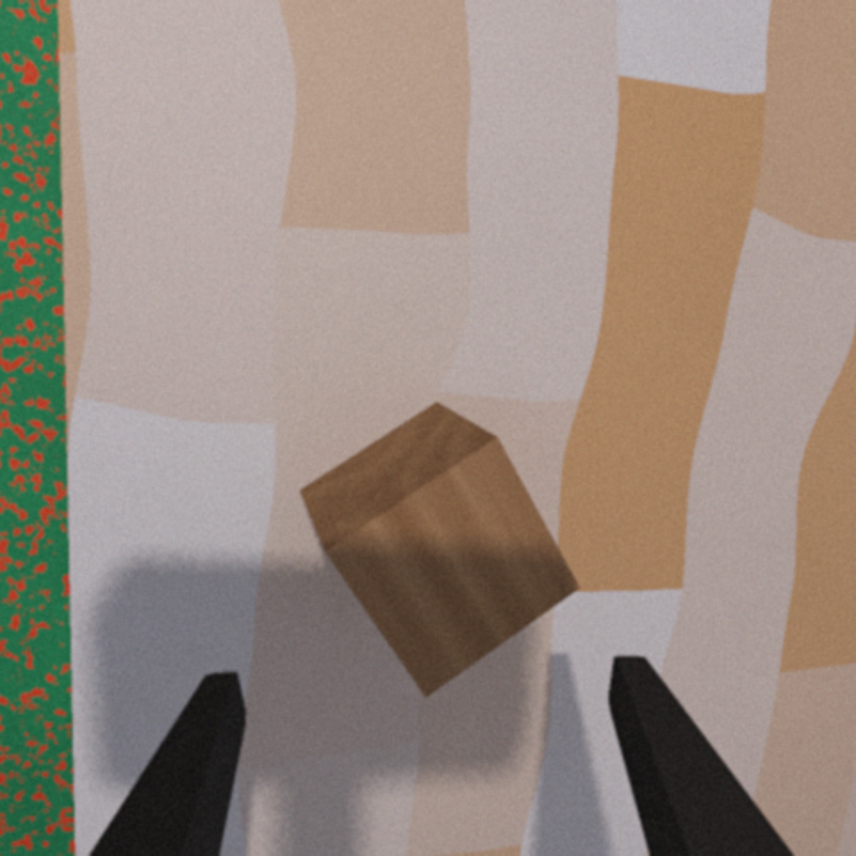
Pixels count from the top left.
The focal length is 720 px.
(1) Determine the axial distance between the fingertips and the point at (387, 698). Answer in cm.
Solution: 2.4 centimetres
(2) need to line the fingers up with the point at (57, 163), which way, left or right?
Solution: left
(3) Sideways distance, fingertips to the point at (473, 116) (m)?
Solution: right 0.011 metres
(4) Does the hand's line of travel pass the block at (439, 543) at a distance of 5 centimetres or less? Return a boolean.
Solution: true
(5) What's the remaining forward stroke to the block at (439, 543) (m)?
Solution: 0.008 metres
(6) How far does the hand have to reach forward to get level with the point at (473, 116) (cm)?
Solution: 6.2 centimetres
